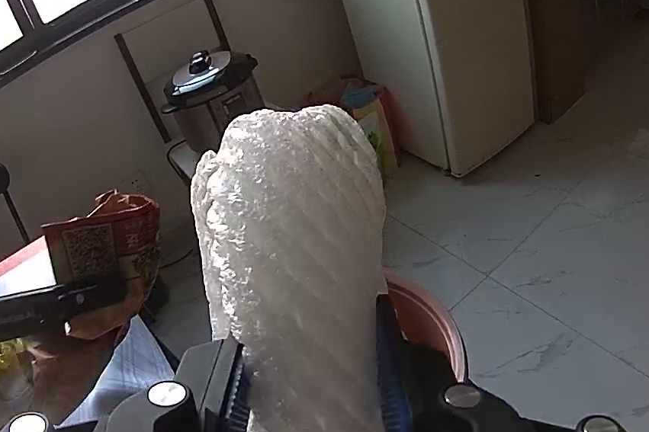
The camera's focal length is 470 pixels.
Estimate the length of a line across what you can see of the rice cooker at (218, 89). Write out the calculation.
Actual size ≈ 30.2 cm
Edges: (178, 126), (253, 57)
Apparent size = √((253 − 178)² + (126 − 57)²) = 102 px
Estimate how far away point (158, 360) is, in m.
0.507
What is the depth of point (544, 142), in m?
1.662
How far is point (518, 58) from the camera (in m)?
1.540
